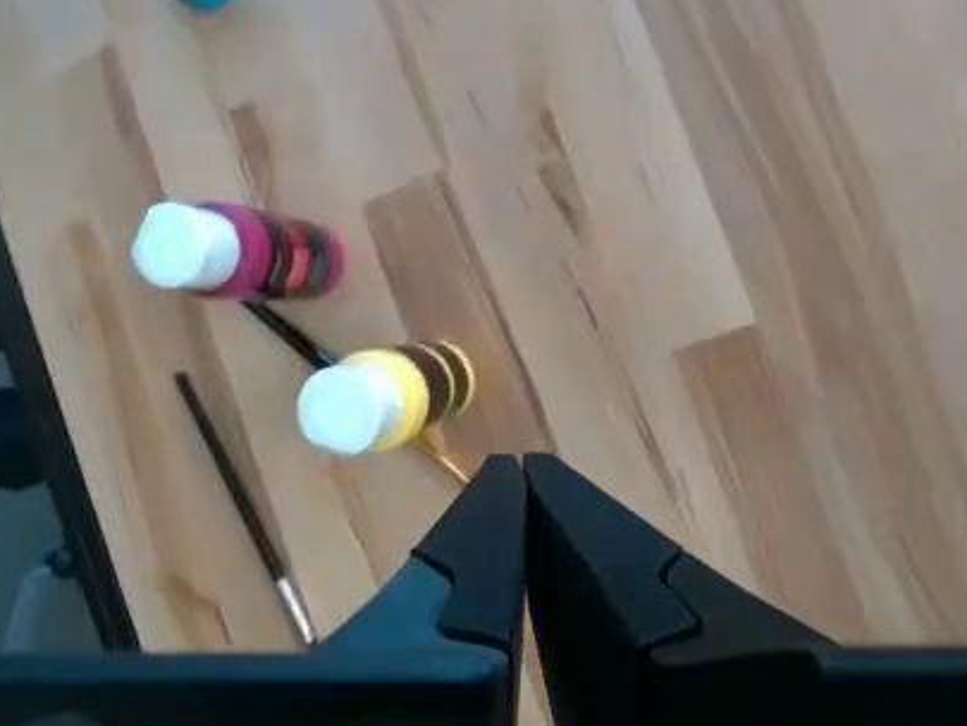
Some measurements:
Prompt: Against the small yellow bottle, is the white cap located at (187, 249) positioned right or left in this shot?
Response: left

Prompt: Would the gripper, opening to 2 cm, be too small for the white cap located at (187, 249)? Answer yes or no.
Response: yes

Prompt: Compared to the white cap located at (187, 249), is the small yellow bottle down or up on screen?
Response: down

